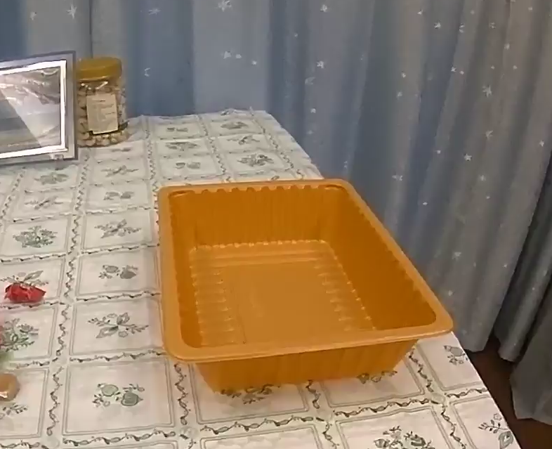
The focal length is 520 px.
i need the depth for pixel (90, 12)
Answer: 89 centimeters.
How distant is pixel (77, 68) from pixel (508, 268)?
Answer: 122 centimeters.
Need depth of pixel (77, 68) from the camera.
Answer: 78 centimeters.
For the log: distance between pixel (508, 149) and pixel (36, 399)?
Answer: 128 centimeters.
